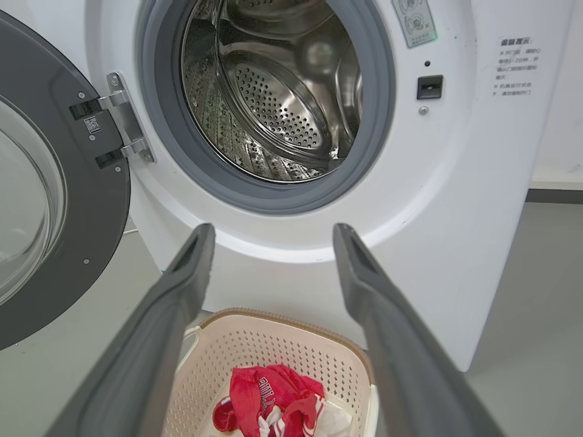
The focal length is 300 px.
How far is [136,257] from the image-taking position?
990 millimetres

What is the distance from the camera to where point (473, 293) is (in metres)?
0.41

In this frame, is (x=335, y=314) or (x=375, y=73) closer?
(x=375, y=73)

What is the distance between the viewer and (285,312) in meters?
0.58

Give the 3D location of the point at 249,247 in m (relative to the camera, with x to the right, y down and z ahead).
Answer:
(-0.073, 0.050, 0.518)

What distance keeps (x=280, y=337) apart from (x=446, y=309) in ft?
0.87

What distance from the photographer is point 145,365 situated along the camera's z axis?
0.07 metres

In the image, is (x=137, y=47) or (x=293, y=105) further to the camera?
(x=293, y=105)

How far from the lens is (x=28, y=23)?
38.2cm

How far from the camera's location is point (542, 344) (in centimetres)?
56.4

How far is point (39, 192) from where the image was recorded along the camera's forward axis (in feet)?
1.20

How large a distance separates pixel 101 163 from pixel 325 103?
0.51 meters

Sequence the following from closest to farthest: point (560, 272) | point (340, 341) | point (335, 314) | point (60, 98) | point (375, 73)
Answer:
point (375, 73) → point (60, 98) → point (340, 341) → point (335, 314) → point (560, 272)

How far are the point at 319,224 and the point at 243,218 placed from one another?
12.8 centimetres

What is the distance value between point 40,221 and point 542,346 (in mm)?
841

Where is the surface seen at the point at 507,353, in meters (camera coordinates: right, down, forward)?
(0.386, 0.243, 0.562)

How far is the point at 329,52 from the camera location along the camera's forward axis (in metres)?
0.66

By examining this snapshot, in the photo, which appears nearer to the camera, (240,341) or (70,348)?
(240,341)

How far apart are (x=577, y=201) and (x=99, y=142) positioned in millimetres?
1147

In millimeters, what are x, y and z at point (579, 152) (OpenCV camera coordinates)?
(726, -168, 790)

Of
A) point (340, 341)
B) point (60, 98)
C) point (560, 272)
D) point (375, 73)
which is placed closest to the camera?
point (375, 73)

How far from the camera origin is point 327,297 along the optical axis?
513 mm

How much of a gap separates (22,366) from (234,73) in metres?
0.90
